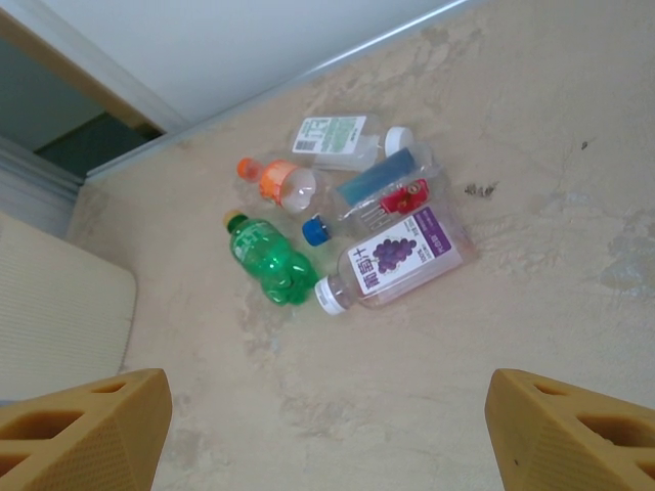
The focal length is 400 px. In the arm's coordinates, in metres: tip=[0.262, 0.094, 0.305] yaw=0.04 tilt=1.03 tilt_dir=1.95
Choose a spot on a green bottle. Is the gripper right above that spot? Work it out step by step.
Green bottle: at (285, 273)
Going straight down, the gripper lands at: (505, 432)
Error right in the image ≈ -0.185 m
Error up in the image ≈ 0.155 m
Image right, in the arm's axes = (cos(yaw), sin(yaw)) = (cos(0.04), sin(0.04)) = (0.999, 0.040)
Image up, in the arm's axes = (-sin(yaw), cos(yaw)) = (-0.040, 0.999)
Move = error right × image right + error up × image up = -0.185 × (0.999, 0.040) + 0.155 × (-0.040, 0.999) = (-0.191, 0.147) m
New position = tip + move = (0.262, 0.094) + (-0.191, 0.147) = (0.071, 0.241) m
Distance to move = √((-0.191)² + 0.147²) = 0.241 m
Lined up (within 0.02 m)? 0.241 ≥ 0.02, so no
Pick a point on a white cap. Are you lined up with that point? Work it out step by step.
White cap: at (399, 135)
Going straight down, the gripper lands at: (505, 432)
Error right in the image ≈ -0.048 m
Error up in the image ≈ 0.292 m
Image right, in the arm's axes = (cos(yaw), sin(yaw)) = (cos(0.04), sin(0.04)) = (0.999, 0.040)
Image up, in the arm's axes = (-sin(yaw), cos(yaw)) = (-0.040, 0.999)
Move = error right × image right + error up × image up = -0.048 × (0.999, 0.040) + 0.292 × (-0.040, 0.999) = (-0.060, 0.290) m
New position = tip + move = (0.262, 0.094) + (-0.060, 0.290) = (0.202, 0.384) m
Distance to move = √((-0.060)² + 0.290²) = 0.296 m
Lined up (within 0.02 m)? 0.296 ≥ 0.02, so no
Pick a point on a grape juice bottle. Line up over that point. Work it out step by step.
Grape juice bottle: at (426, 244)
Going straight down, the gripper lands at: (505, 432)
Error right in the image ≈ -0.035 m
Error up in the image ≈ 0.157 m
Image right, in the arm's axes = (cos(yaw), sin(yaw)) = (cos(0.04), sin(0.04)) = (0.999, 0.040)
Image up, in the arm's axes = (-sin(yaw), cos(yaw)) = (-0.040, 0.999)
Move = error right × image right + error up × image up = -0.035 × (0.999, 0.040) + 0.157 × (-0.040, 0.999) = (-0.041, 0.155) m
New position = tip + move = (0.262, 0.094) + (-0.041, 0.155) = (0.221, 0.249) m
Distance to move = √((-0.041)² + 0.155²) = 0.160 m
Already lined up (within 0.02 m)? 0.160 ≥ 0.02, so no
